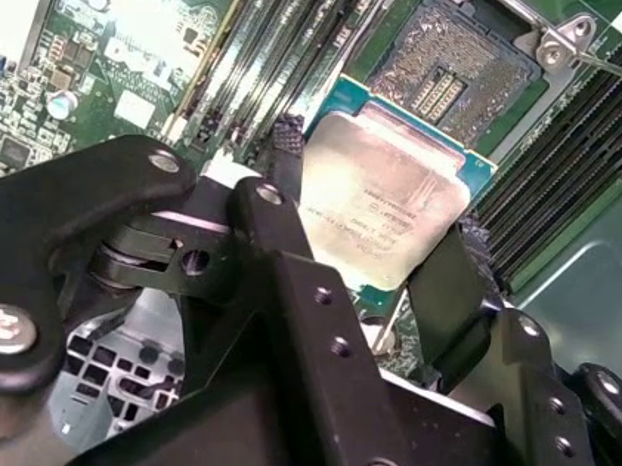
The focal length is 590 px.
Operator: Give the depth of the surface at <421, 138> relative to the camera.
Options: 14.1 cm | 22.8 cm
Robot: 14.1 cm
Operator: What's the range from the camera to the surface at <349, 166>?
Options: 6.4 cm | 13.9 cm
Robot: 13.9 cm
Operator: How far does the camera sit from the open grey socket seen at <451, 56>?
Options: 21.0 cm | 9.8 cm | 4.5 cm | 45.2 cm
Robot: 21.0 cm
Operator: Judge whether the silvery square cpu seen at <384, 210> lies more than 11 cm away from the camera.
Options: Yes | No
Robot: Yes
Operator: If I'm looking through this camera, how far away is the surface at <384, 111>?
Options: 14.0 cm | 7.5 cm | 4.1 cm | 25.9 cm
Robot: 14.0 cm
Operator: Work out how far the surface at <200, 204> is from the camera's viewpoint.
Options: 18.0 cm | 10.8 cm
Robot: 10.8 cm
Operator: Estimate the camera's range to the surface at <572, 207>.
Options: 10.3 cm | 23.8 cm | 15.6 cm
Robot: 23.8 cm
